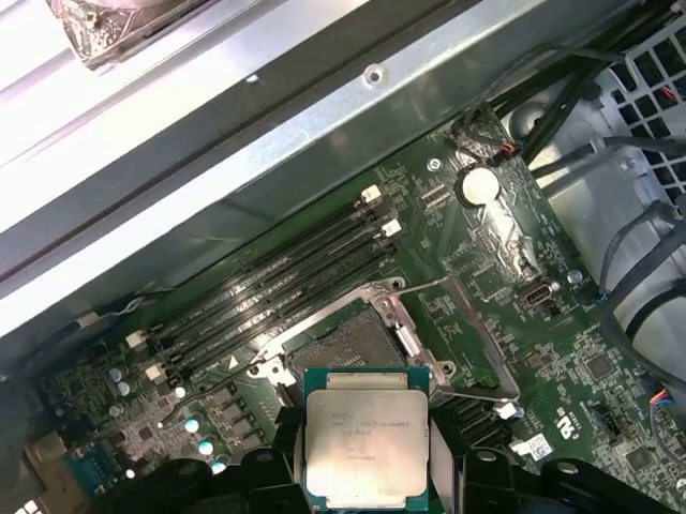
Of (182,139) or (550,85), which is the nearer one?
(182,139)

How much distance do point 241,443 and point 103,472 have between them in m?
0.08

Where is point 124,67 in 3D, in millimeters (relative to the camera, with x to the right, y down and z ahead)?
(-138, -123, 266)

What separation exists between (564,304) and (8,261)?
0.819 ft

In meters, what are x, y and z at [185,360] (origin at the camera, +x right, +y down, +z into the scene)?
(-0.090, 0.056, 0.242)

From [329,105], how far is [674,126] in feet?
0.70

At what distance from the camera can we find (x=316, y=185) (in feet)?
0.70

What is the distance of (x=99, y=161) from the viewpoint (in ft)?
0.88

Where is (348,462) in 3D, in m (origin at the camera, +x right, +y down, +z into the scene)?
(0.002, 0.068, 0.143)

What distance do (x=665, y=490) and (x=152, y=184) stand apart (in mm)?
311

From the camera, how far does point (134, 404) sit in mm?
246

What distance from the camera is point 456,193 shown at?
0.24 meters

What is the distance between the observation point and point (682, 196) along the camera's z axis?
0.680 ft

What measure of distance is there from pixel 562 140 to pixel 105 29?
287mm

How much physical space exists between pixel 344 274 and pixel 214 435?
0.395ft

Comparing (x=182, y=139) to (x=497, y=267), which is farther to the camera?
(x=497, y=267)

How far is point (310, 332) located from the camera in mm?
241

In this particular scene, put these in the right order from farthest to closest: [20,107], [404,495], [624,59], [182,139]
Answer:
1. [20,107]
2. [624,59]
3. [404,495]
4. [182,139]

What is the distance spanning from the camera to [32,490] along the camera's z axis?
0.21 meters

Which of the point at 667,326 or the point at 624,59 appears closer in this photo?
the point at 624,59

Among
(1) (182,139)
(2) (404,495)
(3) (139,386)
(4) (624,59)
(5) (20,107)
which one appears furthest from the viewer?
(5) (20,107)

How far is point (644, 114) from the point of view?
225 mm

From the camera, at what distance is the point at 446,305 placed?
0.790ft
